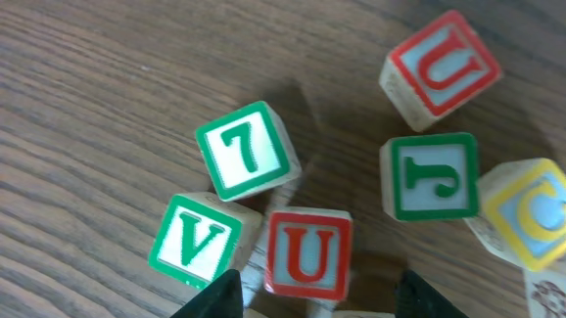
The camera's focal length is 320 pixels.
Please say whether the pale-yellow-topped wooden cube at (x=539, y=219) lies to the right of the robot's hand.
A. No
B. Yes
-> B.
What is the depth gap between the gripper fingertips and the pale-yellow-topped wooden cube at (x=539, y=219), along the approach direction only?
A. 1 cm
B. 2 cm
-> B.
